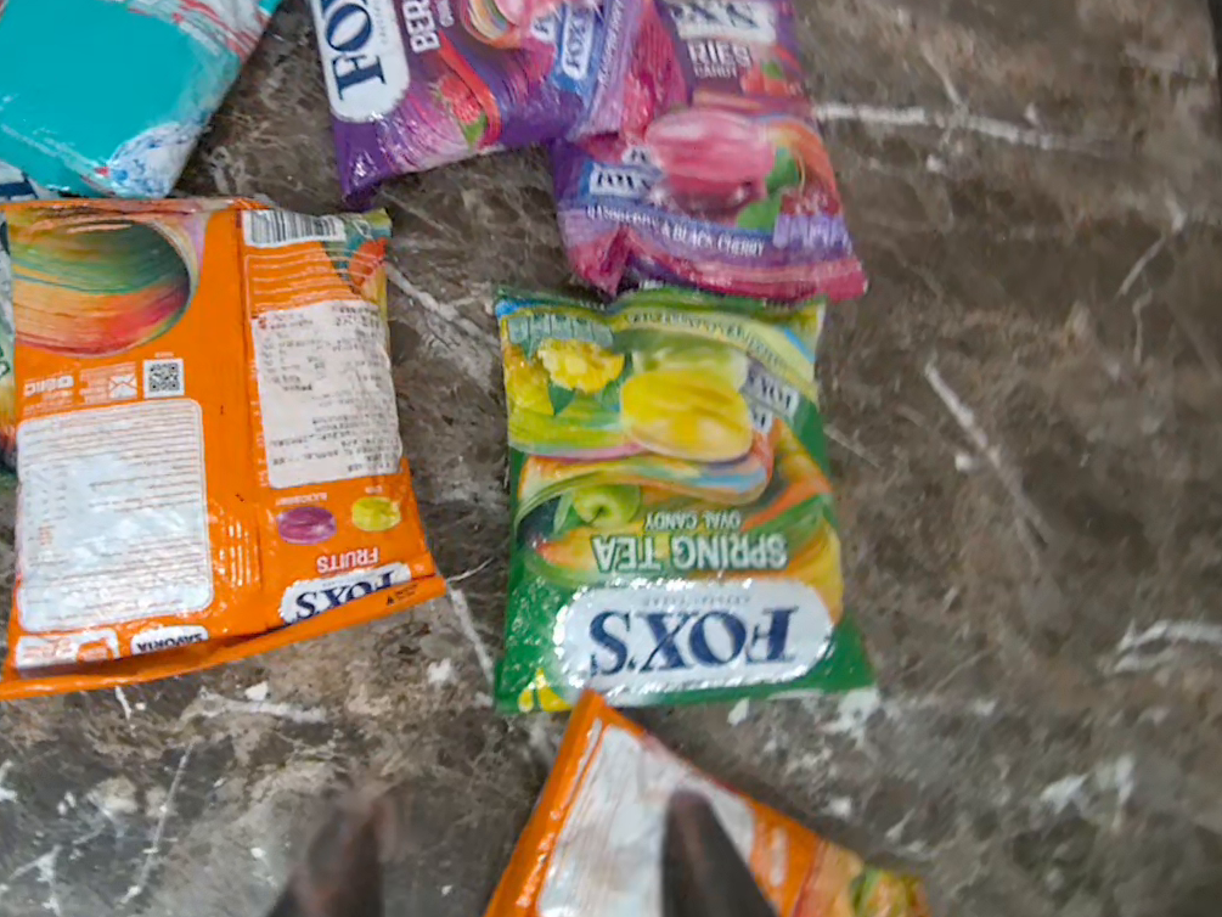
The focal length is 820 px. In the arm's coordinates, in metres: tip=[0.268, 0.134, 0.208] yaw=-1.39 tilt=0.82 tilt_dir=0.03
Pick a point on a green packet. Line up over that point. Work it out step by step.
Green packet: at (680, 570)
Going straight down, the gripper lands at: (419, 743)
Offset right in the picture ≈ 0.087 m
Offset up in the picture ≈ 0.052 m
Picture right, in the arm's axes = (cos(yaw), sin(yaw)) = (cos(-1.39), sin(-1.39)) = (0.180, -0.984)
Picture up, in the arm's axes = (-sin(yaw), cos(yaw)) = (0.984, 0.180)
Move = offset right * picture right + offset up * picture up = 0.087 * (0.180, -0.984) + 0.052 * (0.984, 0.180) = (0.067, -0.076) m
Goal = tip + move = (0.268, 0.134) + (0.067, -0.076) = (0.335, 0.058) m
Length of the move = sqrt(0.067^2 + (-0.076)^2) = 0.101 m
Lined up before moving (within 0.02 m)? 0.101 >= 0.02, so no
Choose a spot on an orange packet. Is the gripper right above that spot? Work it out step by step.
Orange packet: at (218, 499)
Going straight down, the gripper lands at: (419, 743)
Offset right in the picture ≈ -0.067 m
Offset up in the picture ≈ 0.069 m
Picture right, in the arm's axes = (cos(yaw), sin(yaw)) = (cos(-1.39), sin(-1.39)) = (0.180, -0.984)
Picture up, in the arm's axes = (-sin(yaw), cos(yaw)) = (0.984, 0.180)
Move = offset right * picture right + offset up * picture up = -0.067 * (0.180, -0.984) + 0.069 * (0.984, 0.180) = (0.056, 0.078) m
Goal = tip + move = (0.268, 0.134) + (0.056, 0.078) = (0.324, 0.212) m
Length of the move = sqrt(0.056^2 + 0.078^2) = 0.096 m
Lined up (within 0.02 m)? 0.096 >= 0.02, so no
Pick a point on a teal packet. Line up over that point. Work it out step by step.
Teal packet: at (72, 28)
Going straight down, the gripper lands at: (419, 743)
Offset right in the picture ≈ -0.135 m
Offset up in the picture ≈ 0.228 m
Picture right, in the arm's axes = (cos(yaw), sin(yaw)) = (cos(-1.39), sin(-1.39)) = (0.180, -0.984)
Picture up, in the arm's axes = (-sin(yaw), cos(yaw)) = (0.984, 0.180)
Move = offset right * picture right + offset up * picture up = -0.135 * (0.180, -0.984) + 0.228 * (0.984, 0.180) = (0.200, 0.174) m
Goal = tip + move = (0.268, 0.134) + (0.200, 0.174) = (0.468, 0.308) m
Length of the move = sqrt(0.200^2 + 0.174^2) = 0.265 m
Lined up before moving (within 0.02 m)? 0.265 >= 0.02, so no
